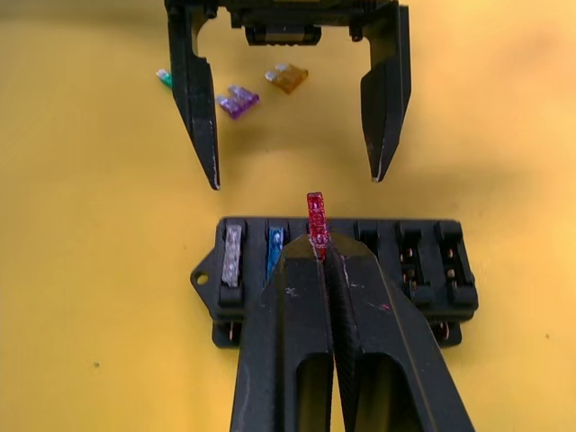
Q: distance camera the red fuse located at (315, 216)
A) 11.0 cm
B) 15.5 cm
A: A) 11.0 cm
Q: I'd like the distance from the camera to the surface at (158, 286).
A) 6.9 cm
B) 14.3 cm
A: B) 14.3 cm
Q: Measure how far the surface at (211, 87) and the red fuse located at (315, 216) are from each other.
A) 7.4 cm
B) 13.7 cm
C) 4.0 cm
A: A) 7.4 cm
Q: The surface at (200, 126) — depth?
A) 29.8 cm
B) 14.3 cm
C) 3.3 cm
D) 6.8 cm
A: B) 14.3 cm
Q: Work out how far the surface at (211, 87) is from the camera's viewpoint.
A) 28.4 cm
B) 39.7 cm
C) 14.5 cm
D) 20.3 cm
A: C) 14.5 cm
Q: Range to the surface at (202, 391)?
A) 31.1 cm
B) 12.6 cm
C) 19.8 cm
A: B) 12.6 cm
